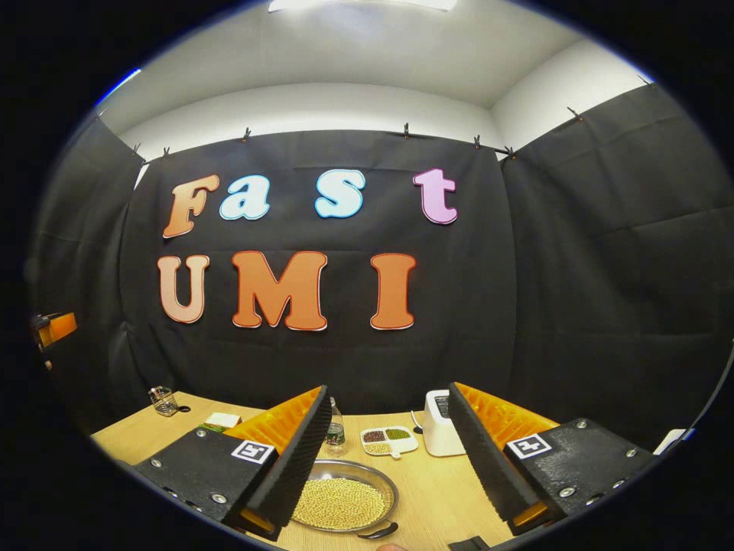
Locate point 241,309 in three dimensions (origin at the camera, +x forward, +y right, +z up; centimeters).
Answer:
(77.8, -44.2, -13.2)

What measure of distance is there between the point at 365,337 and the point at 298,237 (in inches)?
18.34

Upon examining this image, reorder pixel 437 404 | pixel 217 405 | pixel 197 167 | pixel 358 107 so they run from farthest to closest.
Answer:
pixel 358 107 → pixel 197 167 → pixel 217 405 → pixel 437 404

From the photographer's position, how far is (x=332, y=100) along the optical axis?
1.090 metres

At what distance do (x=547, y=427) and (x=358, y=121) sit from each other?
146.4 cm

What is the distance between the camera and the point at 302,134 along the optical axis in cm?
91.3

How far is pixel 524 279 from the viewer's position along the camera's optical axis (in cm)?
92.9

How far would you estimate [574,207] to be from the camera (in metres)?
0.669

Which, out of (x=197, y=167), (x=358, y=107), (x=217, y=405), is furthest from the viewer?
(x=358, y=107)

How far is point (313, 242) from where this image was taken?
2.798 ft

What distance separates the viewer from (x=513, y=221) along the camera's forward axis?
1040mm

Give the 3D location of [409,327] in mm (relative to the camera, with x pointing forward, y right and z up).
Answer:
(878, 155, -216)

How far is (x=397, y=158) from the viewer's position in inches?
37.90

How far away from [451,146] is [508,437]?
131.0 centimetres

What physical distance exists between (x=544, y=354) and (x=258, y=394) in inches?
44.16

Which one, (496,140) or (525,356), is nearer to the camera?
(525,356)

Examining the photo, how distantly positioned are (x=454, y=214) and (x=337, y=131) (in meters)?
0.685

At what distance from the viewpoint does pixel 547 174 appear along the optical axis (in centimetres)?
80.8

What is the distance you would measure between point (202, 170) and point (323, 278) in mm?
818

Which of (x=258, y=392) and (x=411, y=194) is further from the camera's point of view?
(x=411, y=194)

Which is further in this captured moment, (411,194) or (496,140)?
(496,140)

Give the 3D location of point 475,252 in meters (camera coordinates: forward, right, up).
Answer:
(0.963, 0.459, 0.115)

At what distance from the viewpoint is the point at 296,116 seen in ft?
3.394
